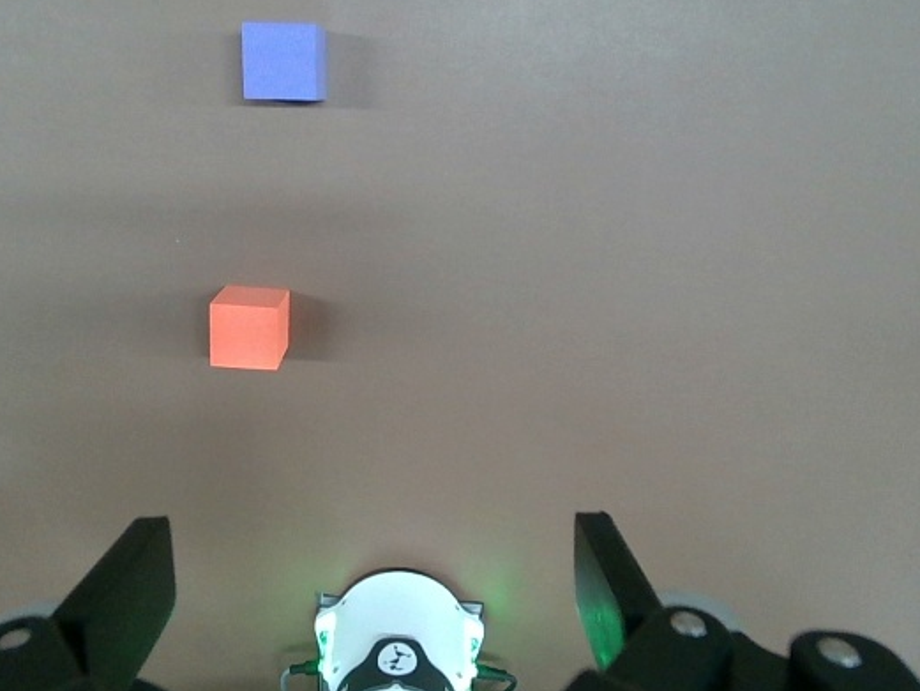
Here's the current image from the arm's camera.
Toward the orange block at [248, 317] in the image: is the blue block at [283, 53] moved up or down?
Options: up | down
down
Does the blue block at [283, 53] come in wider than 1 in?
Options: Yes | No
Yes
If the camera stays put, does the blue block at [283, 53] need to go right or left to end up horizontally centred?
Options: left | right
right
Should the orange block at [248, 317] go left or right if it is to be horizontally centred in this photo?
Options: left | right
right
